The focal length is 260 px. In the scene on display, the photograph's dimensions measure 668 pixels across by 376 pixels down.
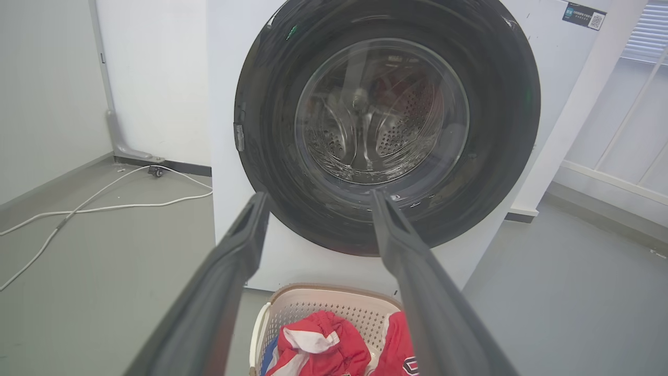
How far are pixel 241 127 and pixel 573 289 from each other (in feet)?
3.944

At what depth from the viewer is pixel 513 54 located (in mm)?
348

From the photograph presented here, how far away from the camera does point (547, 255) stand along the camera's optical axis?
1.020 meters

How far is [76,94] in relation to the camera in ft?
2.888

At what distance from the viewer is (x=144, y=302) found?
0.608m

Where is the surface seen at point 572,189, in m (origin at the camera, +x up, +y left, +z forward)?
(-0.056, -1.478, 1.507)

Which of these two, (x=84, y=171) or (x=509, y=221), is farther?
(x=509, y=221)

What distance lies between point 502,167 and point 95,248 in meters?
1.053

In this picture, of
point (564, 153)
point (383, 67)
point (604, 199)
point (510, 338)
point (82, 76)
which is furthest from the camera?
point (604, 199)

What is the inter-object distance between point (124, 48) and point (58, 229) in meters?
0.683

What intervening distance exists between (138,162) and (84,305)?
743 millimetres

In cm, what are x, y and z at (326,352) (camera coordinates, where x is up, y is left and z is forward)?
(-32.4, 1.0, 47.4)

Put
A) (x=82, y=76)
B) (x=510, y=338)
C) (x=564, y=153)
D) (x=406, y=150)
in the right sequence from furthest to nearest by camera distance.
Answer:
(x=564, y=153), (x=82, y=76), (x=510, y=338), (x=406, y=150)

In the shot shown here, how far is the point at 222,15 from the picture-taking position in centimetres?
37.8

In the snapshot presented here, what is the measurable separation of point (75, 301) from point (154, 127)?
73.8 cm

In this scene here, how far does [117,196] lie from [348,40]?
1.050 metres

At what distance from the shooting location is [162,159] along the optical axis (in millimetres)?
1129

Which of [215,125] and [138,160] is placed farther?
[138,160]

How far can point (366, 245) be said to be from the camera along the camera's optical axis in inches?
20.00

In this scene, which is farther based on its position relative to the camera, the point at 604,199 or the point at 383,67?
the point at 604,199

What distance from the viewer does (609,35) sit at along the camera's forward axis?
2.787 ft

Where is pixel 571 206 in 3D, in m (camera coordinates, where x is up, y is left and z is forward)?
(-0.152, -1.438, 1.476)

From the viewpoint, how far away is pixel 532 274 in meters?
0.908
